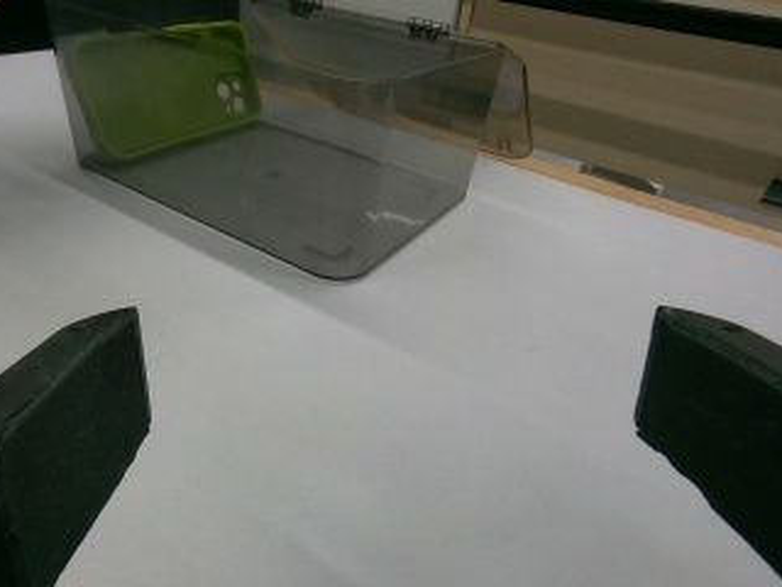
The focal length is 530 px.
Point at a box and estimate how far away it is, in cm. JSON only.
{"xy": [287, 116], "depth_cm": 23.4}
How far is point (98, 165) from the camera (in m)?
0.336
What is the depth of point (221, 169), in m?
0.273
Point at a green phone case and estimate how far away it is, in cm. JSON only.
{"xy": [164, 84], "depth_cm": 26.7}
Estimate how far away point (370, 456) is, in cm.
18.4
